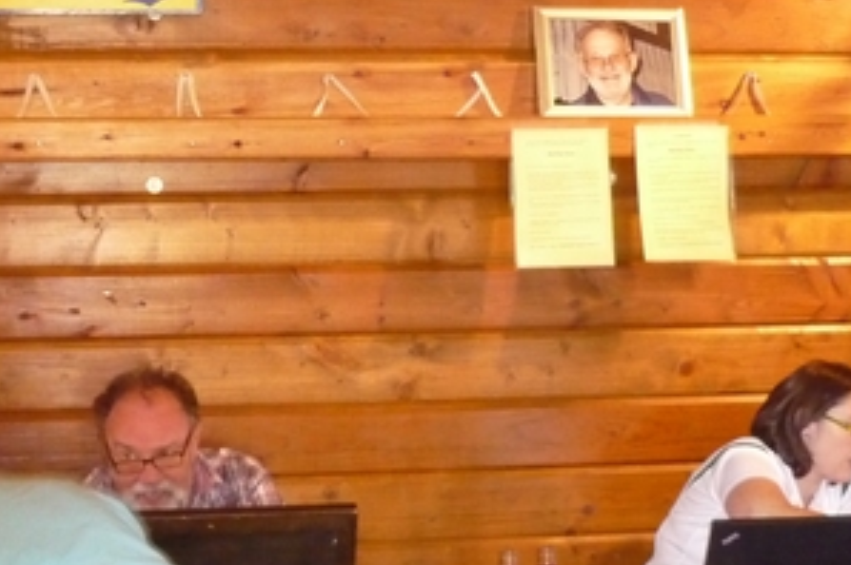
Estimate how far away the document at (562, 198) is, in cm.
350.3
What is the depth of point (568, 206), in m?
3.499
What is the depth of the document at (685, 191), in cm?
353.2
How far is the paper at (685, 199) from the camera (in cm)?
353.2
